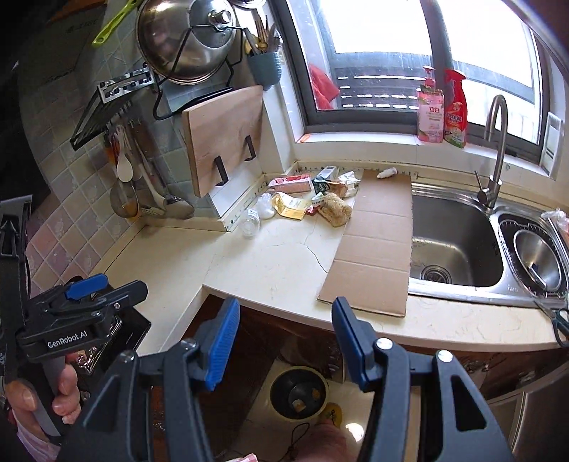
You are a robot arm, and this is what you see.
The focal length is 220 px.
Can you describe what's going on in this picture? This is a kitchen with a pale L-shaped counter, a metal sink under a window, and utensils and a large lid hanging by a tiled wall. Small packages and litter are gathered in the corner of the counter beside a flat piece of brown cardboard. Black robotic gripper arms with blue tips reach in from the bottom, and part of a person's hand is visible at the left.
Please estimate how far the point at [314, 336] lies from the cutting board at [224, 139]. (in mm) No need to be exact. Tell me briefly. The distance is about 509 mm.
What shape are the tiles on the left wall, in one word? Square
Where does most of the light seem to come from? The bright window at the back
